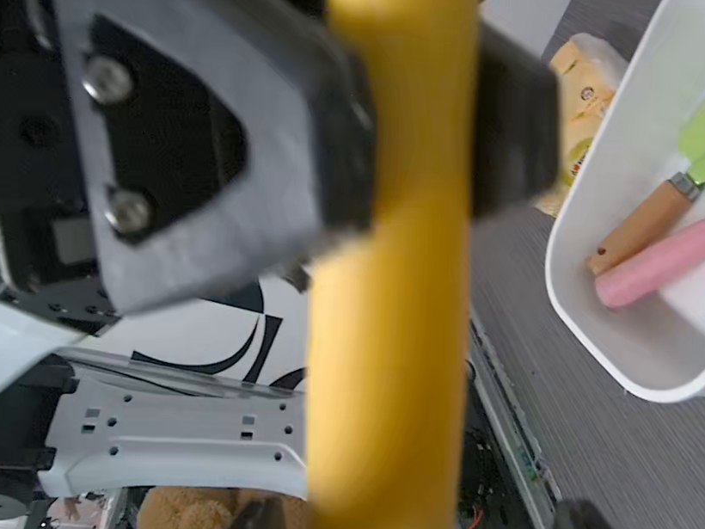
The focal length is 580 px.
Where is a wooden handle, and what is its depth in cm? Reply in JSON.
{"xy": [667, 201], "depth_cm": 39.1}
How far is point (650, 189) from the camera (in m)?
0.417
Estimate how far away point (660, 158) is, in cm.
41.3
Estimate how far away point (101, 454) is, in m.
0.374
